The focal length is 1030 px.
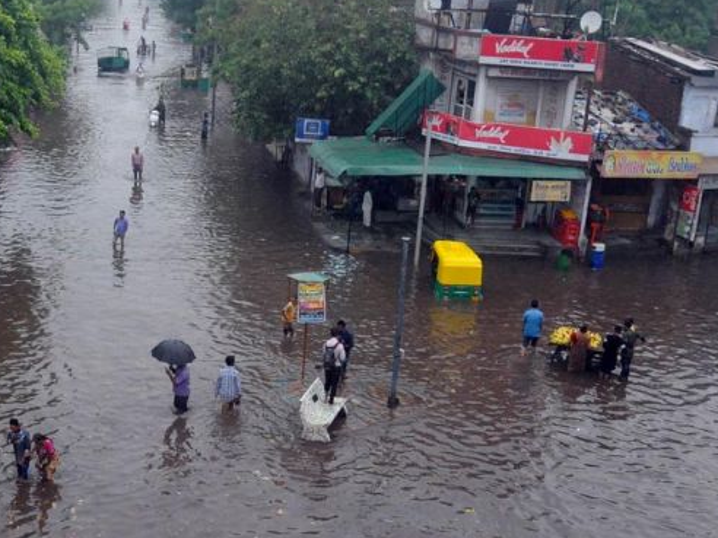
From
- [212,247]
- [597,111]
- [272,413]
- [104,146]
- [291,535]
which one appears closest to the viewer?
[291,535]

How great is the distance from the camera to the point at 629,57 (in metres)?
38.4

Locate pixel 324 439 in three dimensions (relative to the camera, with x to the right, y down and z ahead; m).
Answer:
(-0.63, 3.14, 18.92)

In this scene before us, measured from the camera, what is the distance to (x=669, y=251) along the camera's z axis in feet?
114

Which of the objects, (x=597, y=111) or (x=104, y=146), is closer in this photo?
(x=597, y=111)

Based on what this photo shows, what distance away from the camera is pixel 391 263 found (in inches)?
1216

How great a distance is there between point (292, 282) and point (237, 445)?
9.53 metres

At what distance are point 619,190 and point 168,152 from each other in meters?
20.1

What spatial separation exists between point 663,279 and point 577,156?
4713 mm

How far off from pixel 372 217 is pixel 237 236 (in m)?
5.36

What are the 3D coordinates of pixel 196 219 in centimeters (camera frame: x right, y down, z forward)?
(-538, -164, 3420)

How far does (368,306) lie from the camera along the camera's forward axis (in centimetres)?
2679

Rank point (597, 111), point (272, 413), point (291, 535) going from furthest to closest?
point (597, 111)
point (272, 413)
point (291, 535)

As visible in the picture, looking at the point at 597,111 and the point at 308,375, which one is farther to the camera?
the point at 597,111

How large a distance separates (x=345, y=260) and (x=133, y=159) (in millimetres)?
10865

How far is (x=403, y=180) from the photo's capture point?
36.9 m

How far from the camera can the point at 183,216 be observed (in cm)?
3444

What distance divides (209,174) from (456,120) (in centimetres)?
1281

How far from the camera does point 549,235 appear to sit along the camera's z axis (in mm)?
34178

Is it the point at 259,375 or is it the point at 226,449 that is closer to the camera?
the point at 226,449

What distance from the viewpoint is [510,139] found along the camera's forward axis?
107ft

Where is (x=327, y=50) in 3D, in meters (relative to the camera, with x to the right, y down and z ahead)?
(-1.11, -7.80, 36.65)

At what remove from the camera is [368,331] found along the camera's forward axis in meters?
25.0
